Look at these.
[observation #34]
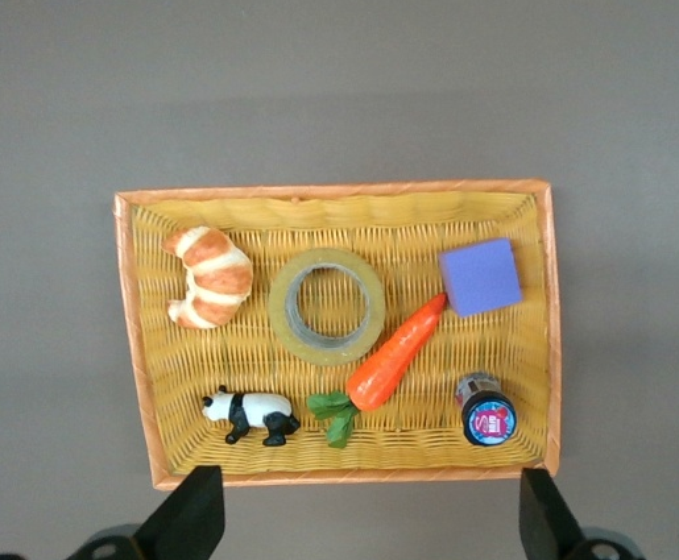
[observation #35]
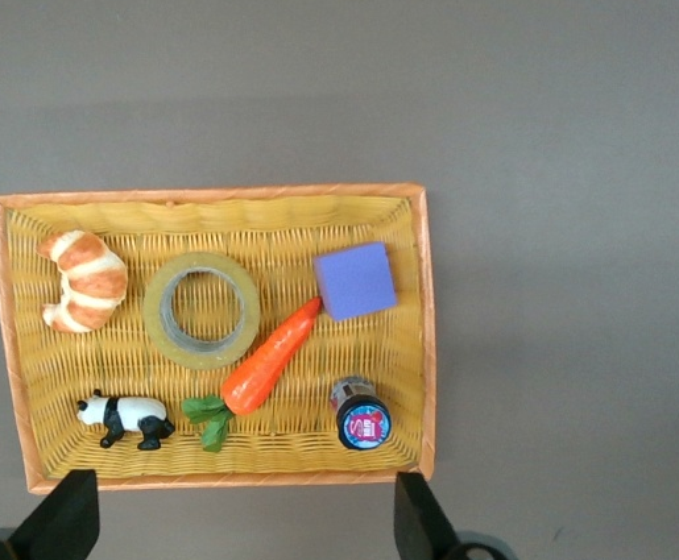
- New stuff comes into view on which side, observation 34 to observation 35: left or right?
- Right
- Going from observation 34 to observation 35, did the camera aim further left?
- No
